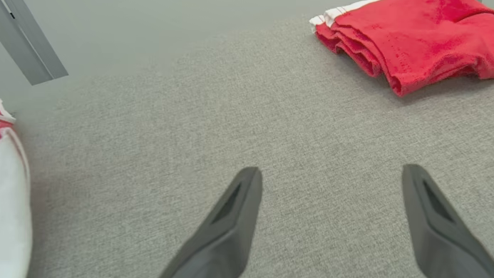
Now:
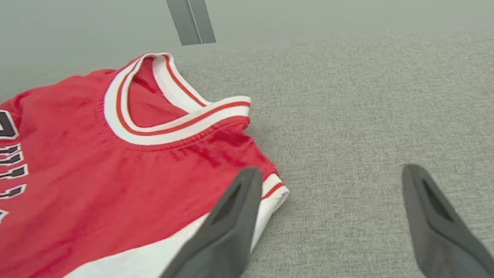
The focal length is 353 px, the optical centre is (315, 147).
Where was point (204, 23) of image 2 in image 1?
[56, 67]
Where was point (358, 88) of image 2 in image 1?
[181, 88]
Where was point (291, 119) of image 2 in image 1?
[117, 127]
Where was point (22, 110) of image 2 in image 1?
out of view
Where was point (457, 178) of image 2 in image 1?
[254, 138]
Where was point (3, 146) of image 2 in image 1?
out of view
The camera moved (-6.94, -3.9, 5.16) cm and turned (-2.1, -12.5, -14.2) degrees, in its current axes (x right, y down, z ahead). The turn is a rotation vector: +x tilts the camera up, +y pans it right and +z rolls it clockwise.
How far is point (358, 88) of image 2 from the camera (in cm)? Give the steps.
In image 1: (181, 88)
Lens distortion: small
With the camera's turn undone = (181, 88) rotated by (2.1, 12.5, 14.2) degrees = (281, 57)
Shift in x = 281 - 358 = -77 px
Pixels from centre = 281 - 315 = -34 px
Depth = (focal length × move right - pixels from centre × move ahead) / shift = (353 × (-6.94) - (-34) × 5.16) / (-77) = (-2449.82 - (-175.44)) / (-77) = -2274.38 / (-77) = 29.5 cm
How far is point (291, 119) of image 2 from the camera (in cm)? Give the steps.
In image 1: (117, 127)
Lens distortion: small
With the camera's turn undone = (117, 127) rotated by (2.1, 12.5, 14.2) degrees = (218, 81)
Shift in x = 218 - 291 = -73 px
Pixels from centre = 218 - 315 = -97 px
Depth = (focal length × move right - pixels from centre × move ahead) / shift = (353 × (-6.94) - (-97) × 5.16) / (-73) = (-2449.82 - (-500.52)) / (-73) = -1949.3 / (-73) = 26.7 cm
